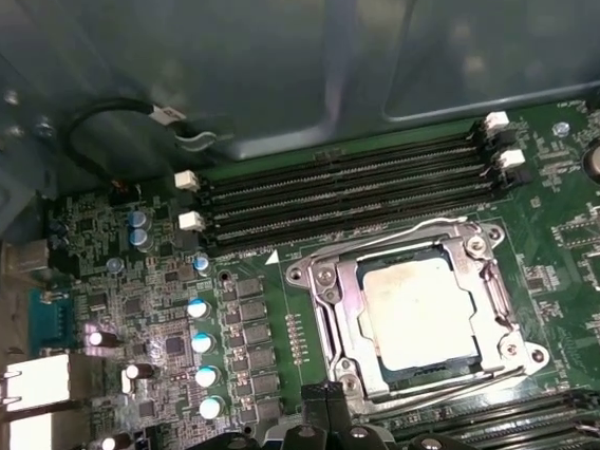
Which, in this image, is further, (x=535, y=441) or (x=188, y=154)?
(x=188, y=154)

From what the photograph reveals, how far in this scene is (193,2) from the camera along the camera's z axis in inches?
5.03

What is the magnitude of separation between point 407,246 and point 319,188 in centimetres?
4.9

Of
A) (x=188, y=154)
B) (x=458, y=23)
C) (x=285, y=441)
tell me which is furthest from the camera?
(x=188, y=154)

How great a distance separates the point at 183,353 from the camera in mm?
180

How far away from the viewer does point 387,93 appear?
187 millimetres

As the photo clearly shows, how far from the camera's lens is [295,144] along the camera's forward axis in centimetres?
21.2

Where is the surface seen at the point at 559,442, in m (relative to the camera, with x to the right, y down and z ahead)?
(0.102, 0.086, 0.161)

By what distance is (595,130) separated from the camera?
213 millimetres

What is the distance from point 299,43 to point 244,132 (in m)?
0.058

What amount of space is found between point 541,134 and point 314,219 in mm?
124

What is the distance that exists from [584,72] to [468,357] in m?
0.148

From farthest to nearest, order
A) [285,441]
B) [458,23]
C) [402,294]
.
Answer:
[402,294] → [458,23] → [285,441]

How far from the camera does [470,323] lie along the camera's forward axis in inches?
6.88

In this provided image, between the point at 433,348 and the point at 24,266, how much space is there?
0.561 feet

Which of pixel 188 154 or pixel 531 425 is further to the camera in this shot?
pixel 188 154

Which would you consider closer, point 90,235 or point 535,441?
point 535,441

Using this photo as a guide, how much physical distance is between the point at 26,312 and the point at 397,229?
16.5cm

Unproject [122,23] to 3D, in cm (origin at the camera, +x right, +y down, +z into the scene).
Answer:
(-5.4, -6.2, 12.9)

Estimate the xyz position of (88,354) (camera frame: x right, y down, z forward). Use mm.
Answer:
(-93, 57, 180)

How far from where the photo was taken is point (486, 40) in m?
0.168

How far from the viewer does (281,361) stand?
0.584 feet

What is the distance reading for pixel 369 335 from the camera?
0.572 ft
